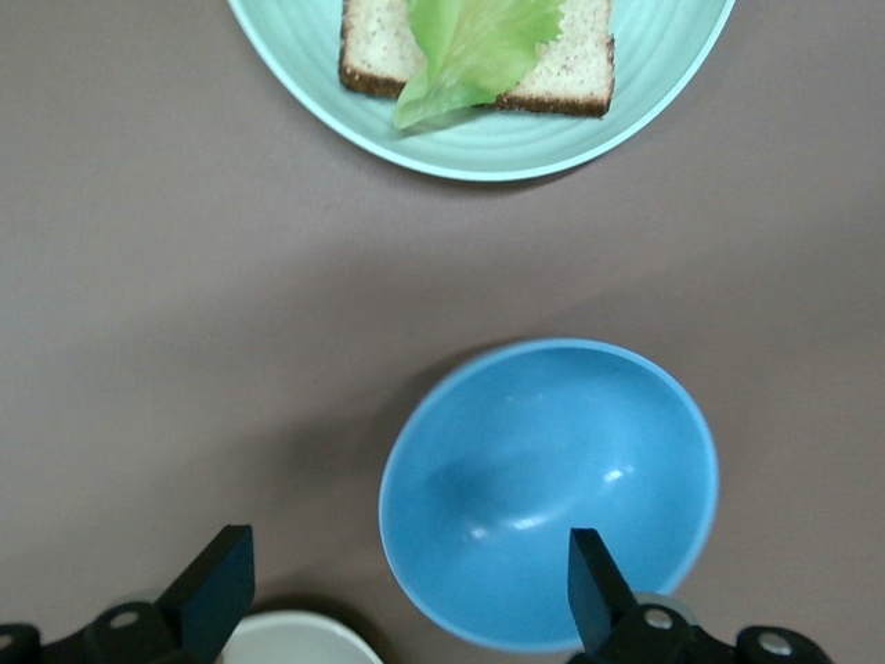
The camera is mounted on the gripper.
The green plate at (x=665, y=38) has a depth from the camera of 0.213 meters.
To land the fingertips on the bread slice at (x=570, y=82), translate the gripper 0.058 meters right, 0.157 meters up and 0.057 meters forward.
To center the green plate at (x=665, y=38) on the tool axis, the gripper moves 0.098 meters right and 0.177 meters up.
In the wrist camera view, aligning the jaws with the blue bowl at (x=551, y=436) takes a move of 0.058 meters right and 0.010 meters up.
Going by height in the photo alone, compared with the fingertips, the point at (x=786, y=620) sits lower.
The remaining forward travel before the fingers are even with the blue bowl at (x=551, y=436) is 0.084 meters.
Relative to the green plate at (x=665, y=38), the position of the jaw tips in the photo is lower.
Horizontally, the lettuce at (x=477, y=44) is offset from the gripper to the right.
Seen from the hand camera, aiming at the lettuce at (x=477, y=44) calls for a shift up.
